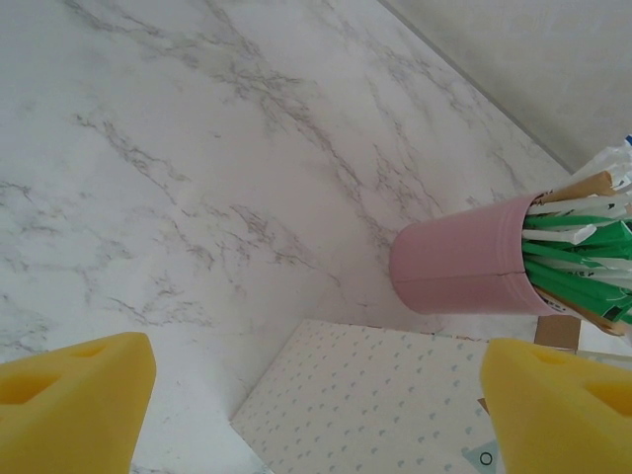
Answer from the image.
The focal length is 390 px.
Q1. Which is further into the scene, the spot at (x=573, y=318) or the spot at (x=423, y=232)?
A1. spot at (x=573, y=318)

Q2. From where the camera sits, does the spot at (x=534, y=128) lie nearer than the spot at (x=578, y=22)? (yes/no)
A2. No

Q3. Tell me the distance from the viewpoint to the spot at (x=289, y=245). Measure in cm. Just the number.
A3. 37.0

